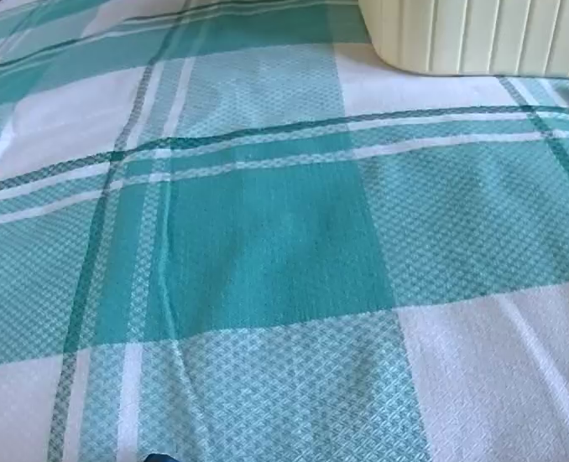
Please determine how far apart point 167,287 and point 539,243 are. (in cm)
11.6
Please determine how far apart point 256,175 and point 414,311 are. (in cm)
8.0
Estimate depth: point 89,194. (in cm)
19.6
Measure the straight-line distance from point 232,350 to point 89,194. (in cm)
10.0
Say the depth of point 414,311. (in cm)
13.7
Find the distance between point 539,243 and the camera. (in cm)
15.0
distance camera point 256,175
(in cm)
18.8
